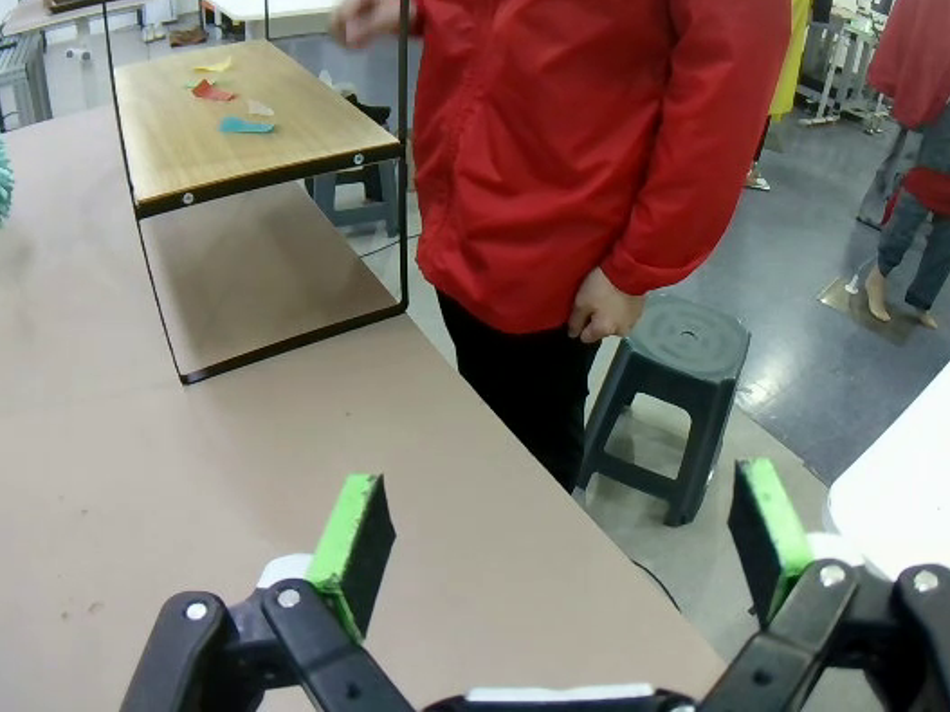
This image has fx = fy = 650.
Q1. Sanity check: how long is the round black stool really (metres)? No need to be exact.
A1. 0.4 meters

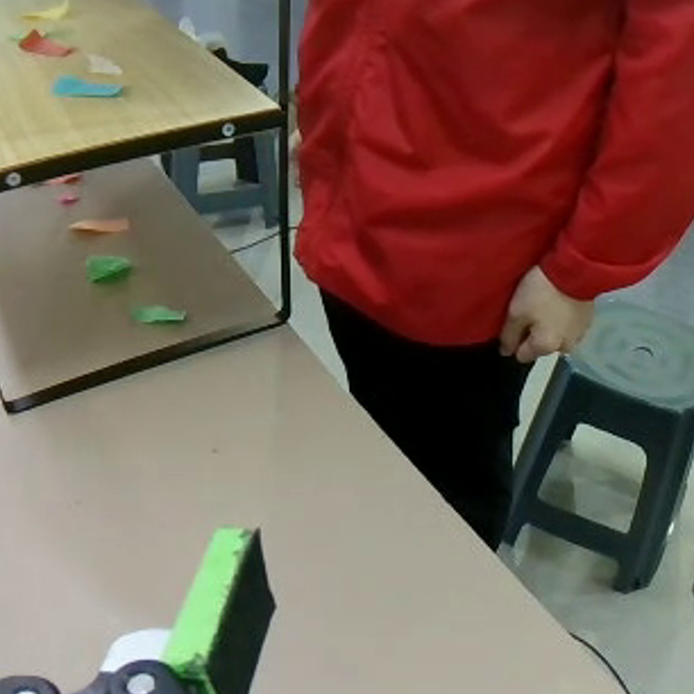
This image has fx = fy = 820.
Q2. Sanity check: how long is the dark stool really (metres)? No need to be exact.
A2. 0.4 meters

